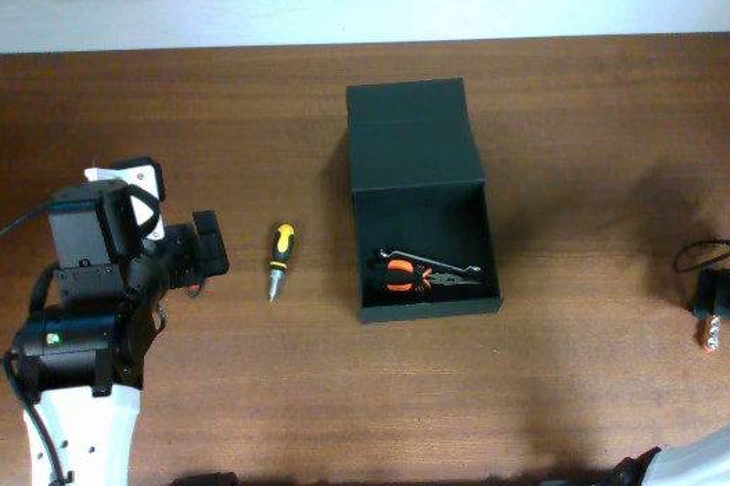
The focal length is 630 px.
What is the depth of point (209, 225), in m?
0.640
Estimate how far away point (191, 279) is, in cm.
62.9
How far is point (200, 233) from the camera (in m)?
0.642
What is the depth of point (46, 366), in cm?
44.0
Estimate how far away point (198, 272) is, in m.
0.627
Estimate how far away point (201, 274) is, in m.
0.629
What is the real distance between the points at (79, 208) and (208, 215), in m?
0.172
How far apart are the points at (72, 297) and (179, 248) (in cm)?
13.5
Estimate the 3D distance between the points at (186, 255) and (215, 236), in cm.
3.5
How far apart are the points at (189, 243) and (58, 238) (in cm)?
14.9
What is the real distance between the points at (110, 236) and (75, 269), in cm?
3.5
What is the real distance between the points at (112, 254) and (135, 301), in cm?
4.1
